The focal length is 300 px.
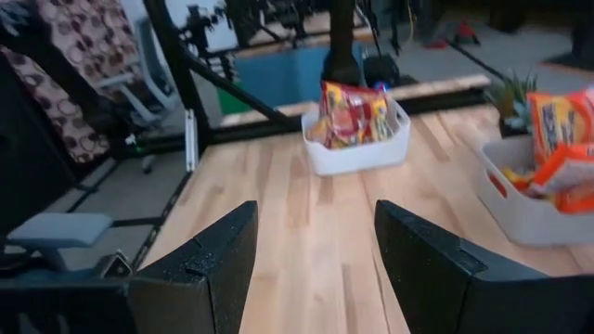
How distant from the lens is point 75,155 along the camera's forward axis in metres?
2.299

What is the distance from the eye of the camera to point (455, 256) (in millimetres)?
66

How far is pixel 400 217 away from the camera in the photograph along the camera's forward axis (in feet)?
0.290

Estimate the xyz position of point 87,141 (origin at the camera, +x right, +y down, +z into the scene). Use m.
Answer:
(-1.655, -0.184, 2.388)

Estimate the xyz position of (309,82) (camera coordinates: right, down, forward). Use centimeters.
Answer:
(7.4, -42.7, 156.6)

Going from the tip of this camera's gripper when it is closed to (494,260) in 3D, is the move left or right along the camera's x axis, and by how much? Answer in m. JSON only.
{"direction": "right", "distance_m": 0.032}

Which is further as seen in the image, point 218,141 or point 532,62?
point 532,62

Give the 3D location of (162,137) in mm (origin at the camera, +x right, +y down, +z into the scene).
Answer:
(-373, -76, 850)

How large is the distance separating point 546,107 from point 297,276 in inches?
15.61

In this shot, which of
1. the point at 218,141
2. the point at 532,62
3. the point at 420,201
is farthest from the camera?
the point at 532,62

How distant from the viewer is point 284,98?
1.637 meters

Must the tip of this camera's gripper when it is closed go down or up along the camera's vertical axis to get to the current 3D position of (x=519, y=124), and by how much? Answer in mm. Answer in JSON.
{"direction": "up", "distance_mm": 81}

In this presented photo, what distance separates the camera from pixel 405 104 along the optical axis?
2.422 ft

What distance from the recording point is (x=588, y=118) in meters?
0.376

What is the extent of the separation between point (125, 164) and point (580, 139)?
302.2 cm

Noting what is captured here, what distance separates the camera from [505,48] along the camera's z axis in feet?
10.122

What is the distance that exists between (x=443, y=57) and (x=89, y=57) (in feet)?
10.961

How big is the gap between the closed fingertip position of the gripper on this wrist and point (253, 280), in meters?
0.344

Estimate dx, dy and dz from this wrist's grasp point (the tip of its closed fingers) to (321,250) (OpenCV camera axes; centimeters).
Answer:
(2.8, 10.6, 32.7)

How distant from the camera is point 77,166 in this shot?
7.743 ft

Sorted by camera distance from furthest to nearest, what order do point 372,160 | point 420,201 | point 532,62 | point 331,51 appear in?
1. point 532,62
2. point 331,51
3. point 372,160
4. point 420,201

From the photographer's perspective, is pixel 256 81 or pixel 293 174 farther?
pixel 256 81

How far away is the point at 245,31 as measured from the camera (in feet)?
6.759

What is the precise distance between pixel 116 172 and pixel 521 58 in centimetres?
381.5

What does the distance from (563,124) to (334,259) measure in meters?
0.347

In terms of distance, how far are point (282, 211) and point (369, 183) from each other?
0.163 m

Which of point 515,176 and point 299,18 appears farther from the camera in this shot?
point 299,18
